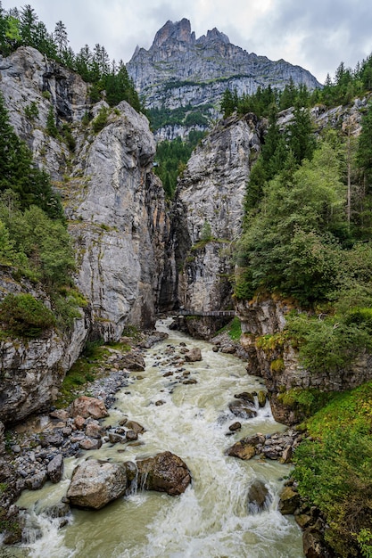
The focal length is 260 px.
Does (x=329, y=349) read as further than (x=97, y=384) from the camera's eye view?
No

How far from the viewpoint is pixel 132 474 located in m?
10.1

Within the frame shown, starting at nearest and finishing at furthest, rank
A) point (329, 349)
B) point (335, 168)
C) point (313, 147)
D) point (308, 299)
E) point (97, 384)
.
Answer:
1. point (329, 349)
2. point (308, 299)
3. point (97, 384)
4. point (335, 168)
5. point (313, 147)

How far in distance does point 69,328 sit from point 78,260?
40.5 ft

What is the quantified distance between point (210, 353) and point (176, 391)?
11420mm

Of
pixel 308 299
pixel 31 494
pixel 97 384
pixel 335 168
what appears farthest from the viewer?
pixel 335 168

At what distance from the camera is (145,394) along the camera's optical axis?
58.0 feet

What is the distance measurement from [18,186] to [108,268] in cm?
1150

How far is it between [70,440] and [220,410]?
7.91 meters

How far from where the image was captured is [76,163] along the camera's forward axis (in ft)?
120

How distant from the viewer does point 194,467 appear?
10.7 m

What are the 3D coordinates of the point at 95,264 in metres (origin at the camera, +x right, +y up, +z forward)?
(-10.20, 1.67, 29.11)

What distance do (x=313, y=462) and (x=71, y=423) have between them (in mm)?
11587

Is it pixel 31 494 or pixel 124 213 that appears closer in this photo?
pixel 31 494

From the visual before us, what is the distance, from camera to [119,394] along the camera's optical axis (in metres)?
17.7

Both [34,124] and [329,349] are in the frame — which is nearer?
[329,349]

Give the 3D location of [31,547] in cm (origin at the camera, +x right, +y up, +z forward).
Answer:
(-464, -809, 773)

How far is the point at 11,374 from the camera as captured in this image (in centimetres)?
1144

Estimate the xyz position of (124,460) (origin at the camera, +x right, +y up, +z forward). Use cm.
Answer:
(-260, -767, 1086)

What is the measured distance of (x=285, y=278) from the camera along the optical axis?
57.8ft

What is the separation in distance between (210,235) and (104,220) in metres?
19.7

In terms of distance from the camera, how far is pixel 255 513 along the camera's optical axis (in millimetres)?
8805

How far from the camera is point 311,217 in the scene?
643 inches
